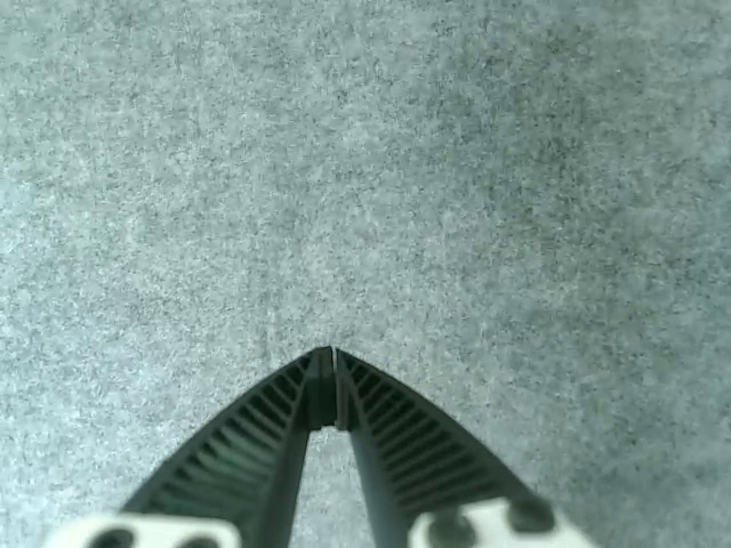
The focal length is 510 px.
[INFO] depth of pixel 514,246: 25.0 cm
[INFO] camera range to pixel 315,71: 24.7 cm
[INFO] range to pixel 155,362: 26.9 cm
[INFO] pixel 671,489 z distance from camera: 25.8 cm
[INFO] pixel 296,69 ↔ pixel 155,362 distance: 16.4 cm
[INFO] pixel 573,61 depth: 23.9 cm
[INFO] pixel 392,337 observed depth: 25.9 cm
